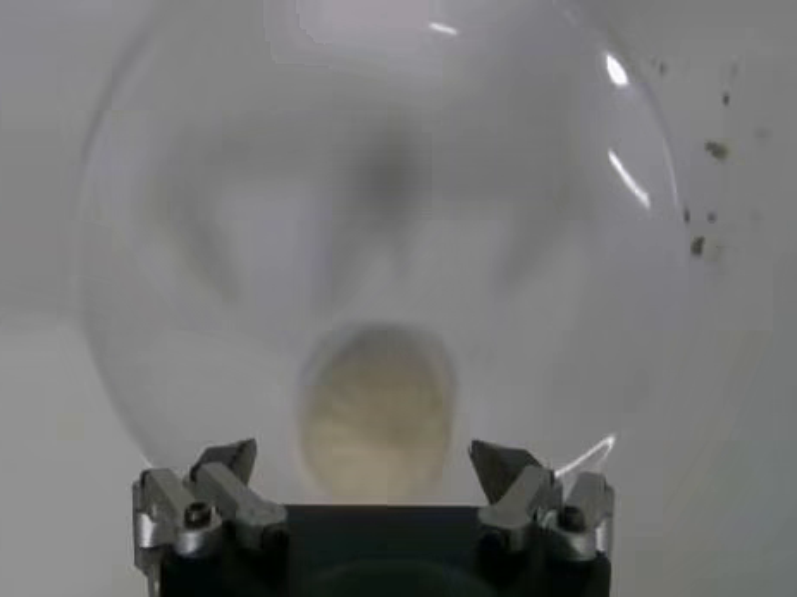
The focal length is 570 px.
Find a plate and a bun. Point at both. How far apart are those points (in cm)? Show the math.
Plate: pixel (212, 224), depth ≈ 29.3 cm
Bun: pixel (376, 412), depth ≈ 31.6 cm
Gap across the image ≈ 13.3 cm
Depth gap = 31.6 - 29.3 = 2.3 cm
Straight-line distance = √(gap across the image² + depth gap²) = √(13.3² + 2.3²) = 13.5 cm
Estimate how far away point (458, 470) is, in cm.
32.6
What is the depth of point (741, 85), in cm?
32.6
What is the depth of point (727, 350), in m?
0.35
